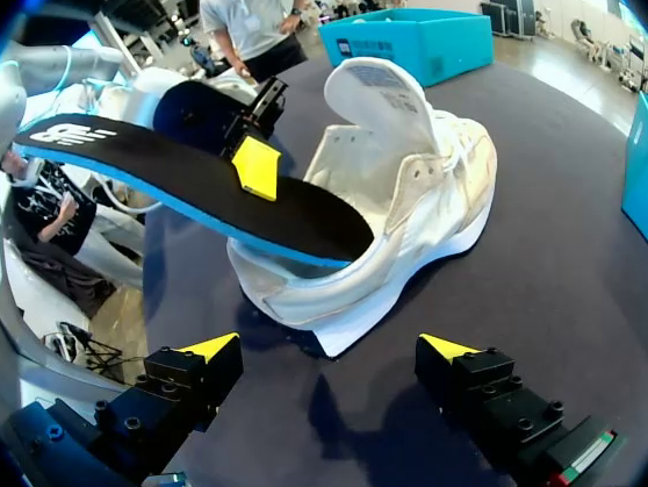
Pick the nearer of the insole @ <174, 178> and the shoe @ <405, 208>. the insole
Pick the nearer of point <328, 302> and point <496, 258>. point <328, 302>
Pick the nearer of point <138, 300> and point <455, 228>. point <455, 228>
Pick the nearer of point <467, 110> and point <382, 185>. point <382, 185>
